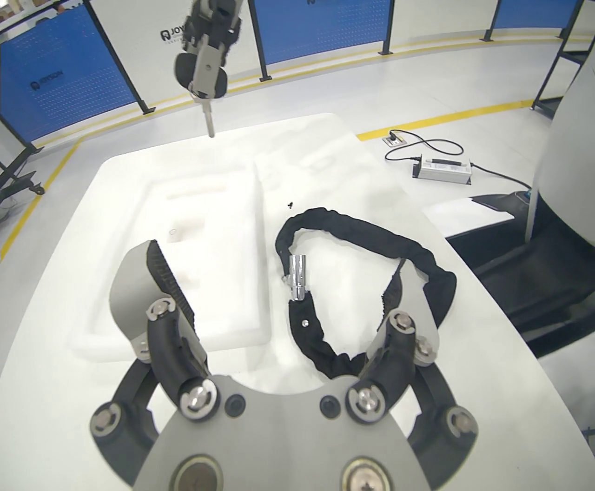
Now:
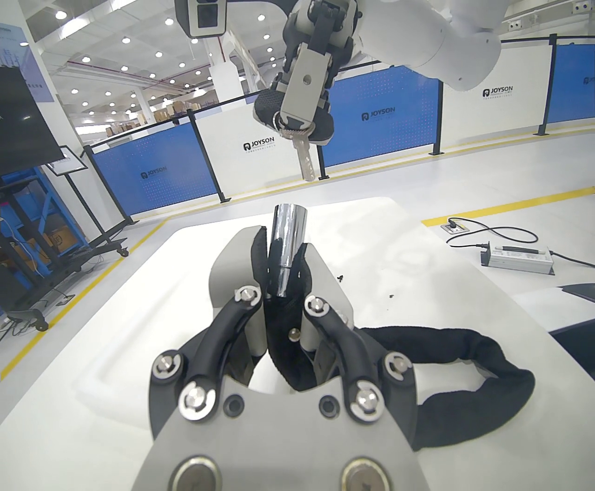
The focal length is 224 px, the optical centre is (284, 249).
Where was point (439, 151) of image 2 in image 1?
[389, 51]
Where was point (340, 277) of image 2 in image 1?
[290, 204]
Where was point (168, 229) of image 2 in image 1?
[86, 154]
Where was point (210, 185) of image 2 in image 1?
[125, 91]
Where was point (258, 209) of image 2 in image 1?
[192, 124]
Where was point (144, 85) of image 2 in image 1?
out of view
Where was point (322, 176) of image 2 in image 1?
[264, 77]
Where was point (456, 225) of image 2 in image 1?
[396, 137]
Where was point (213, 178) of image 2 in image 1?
[127, 82]
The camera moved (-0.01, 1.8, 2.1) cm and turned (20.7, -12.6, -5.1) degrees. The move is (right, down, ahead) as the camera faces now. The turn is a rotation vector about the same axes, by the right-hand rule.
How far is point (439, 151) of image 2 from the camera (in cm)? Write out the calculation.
Match in image 1: (389, 51)
Lens distortion: too large to triangulate
Depth: about 277.8 cm
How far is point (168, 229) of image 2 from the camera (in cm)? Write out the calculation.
Match in image 1: (86, 154)
Lens distortion: too large to triangulate
Depth: about 269.5 cm
